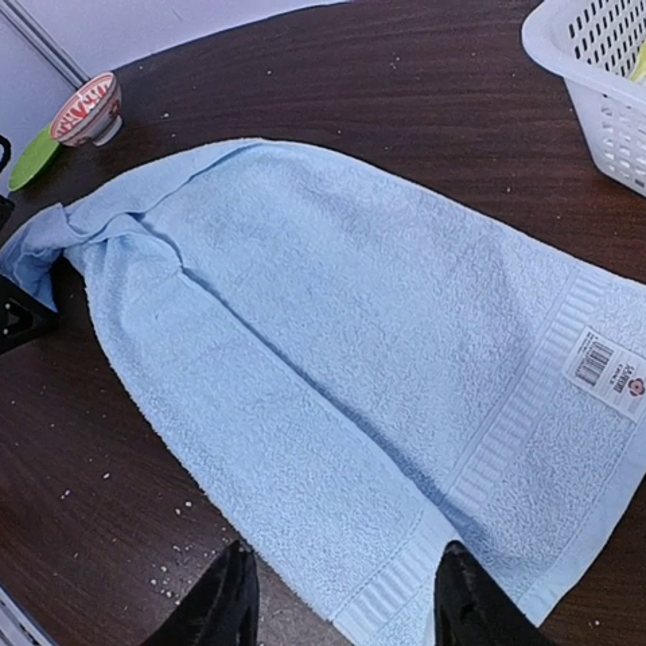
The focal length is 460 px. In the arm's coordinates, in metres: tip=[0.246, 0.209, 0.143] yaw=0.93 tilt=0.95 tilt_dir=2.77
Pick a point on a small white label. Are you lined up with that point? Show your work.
Small white label: pixel (603, 369)
Where the gripper would land, going straight down: (441, 548)
Offset right in the picture: about 0.094 m
Offset up in the picture: about 0.076 m
Picture right, in the arm's axes = (cos(yaw), sin(yaw)) = (cos(0.93), sin(0.93)) = (0.598, 0.802)
Picture up, in the arm's axes = (-sin(yaw), cos(yaw)) = (-0.802, 0.598)
Move = offset right * picture right + offset up * picture up = 0.094 * (0.598, 0.802) + 0.076 * (-0.802, 0.598) = (-0.005, 0.121) m
Goal = tip + move = (0.246, 0.209) + (-0.005, 0.121) = (0.241, 0.330) m
Distance to move = sqrt((-0.005)^2 + 0.121^2) = 0.121 m
Lined up (within 0.02 m)? 0.121 >= 0.02, so no
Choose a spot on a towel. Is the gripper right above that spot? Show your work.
Towel: pixel (381, 376)
Where the gripper would land, going straight down: (441, 548)
Offset right in the picture: about -0.026 m
Offset up in the picture: about 0.094 m
Picture right, in the arm's axes = (cos(yaw), sin(yaw)) = (cos(0.93), sin(0.93)) = (0.598, 0.802)
Picture up, in the arm's axes = (-sin(yaw), cos(yaw)) = (-0.802, 0.598)
Move = offset right * picture right + offset up * picture up = -0.026 * (0.598, 0.802) + 0.094 * (-0.802, 0.598) = (-0.091, 0.035) m
Goal = tip + move = (0.246, 0.209) + (-0.091, 0.035) = (0.155, 0.244) m
Distance to move = sqrt((-0.091)^2 + 0.035^2) = 0.097 m
Lined up (within 0.02 m)? 0.097 >= 0.02, so no
